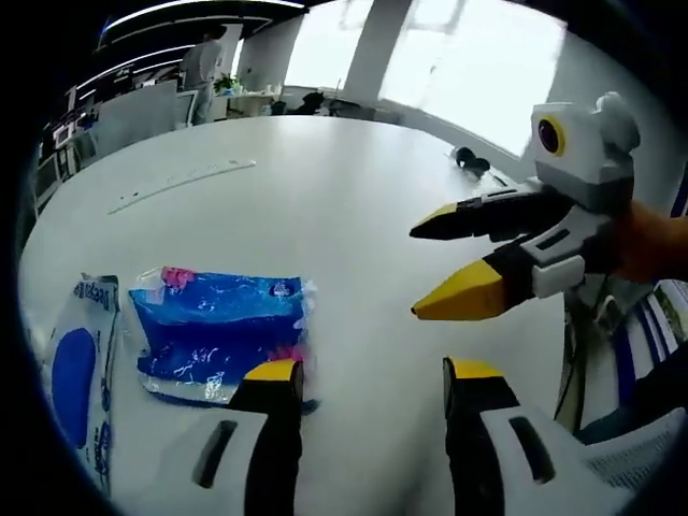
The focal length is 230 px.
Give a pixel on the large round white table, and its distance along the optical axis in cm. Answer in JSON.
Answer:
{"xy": [323, 204], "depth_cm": 29.6}

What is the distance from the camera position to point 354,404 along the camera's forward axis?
129mm

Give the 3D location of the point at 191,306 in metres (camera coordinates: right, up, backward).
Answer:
(-0.124, -0.030, -0.125)

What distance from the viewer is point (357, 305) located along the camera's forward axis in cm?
19.1

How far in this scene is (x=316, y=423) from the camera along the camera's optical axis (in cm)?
11.3

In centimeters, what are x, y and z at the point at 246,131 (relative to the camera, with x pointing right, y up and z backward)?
(-35.2, 39.2, -52.0)

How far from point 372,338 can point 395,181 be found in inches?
13.74

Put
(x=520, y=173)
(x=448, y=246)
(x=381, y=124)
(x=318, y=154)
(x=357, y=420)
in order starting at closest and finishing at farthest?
(x=357, y=420) → (x=448, y=246) → (x=318, y=154) → (x=381, y=124) → (x=520, y=173)

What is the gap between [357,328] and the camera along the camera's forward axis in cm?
17.5

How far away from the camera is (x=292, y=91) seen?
2.005 m

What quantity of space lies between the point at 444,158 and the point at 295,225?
80.2 centimetres

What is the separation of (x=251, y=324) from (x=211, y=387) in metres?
0.051

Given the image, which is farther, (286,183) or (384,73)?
(384,73)

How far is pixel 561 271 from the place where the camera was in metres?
0.077

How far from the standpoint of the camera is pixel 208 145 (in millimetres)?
394

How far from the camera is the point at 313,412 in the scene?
11.8cm

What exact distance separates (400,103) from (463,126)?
0.757 metres

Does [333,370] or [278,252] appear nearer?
[333,370]
